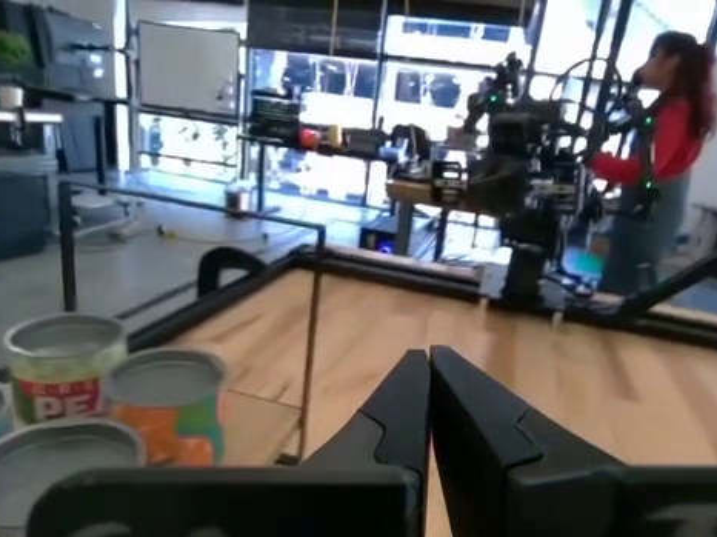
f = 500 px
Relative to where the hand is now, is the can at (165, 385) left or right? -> Left
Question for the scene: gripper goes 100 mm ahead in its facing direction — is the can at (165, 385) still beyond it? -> Yes
